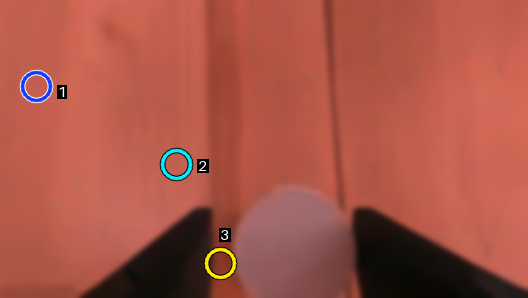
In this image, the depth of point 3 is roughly 15.7 cm.
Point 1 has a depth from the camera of 16.3 cm.
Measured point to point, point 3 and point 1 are 8.9 cm apart.
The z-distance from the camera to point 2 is 16.2 cm.
